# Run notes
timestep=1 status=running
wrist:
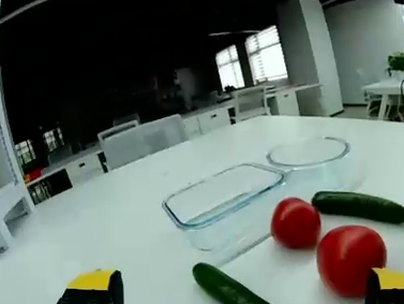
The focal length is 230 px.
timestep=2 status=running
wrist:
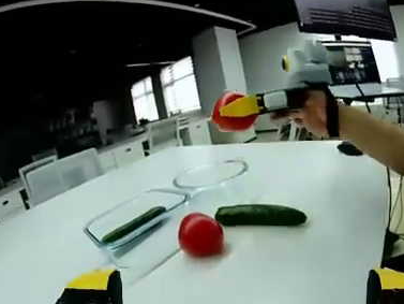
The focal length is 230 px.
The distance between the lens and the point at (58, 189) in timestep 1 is 2.4 m.
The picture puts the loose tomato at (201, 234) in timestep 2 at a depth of 0.3 m.
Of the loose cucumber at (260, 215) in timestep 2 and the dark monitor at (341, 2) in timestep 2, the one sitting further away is the dark monitor.
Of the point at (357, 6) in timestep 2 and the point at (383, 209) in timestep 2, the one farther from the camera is the point at (357, 6) in timestep 2.
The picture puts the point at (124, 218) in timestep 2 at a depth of 0.4 m.
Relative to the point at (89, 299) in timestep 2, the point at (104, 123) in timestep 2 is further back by 3.8 m.
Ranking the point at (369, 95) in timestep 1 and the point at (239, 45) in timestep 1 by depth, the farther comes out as the point at (239, 45) in timestep 1.
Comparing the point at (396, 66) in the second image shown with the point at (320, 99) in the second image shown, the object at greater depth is the point at (396, 66) in the second image shown.
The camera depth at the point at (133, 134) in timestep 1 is 1.2 m.
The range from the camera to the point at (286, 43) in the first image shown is 3.9 m.
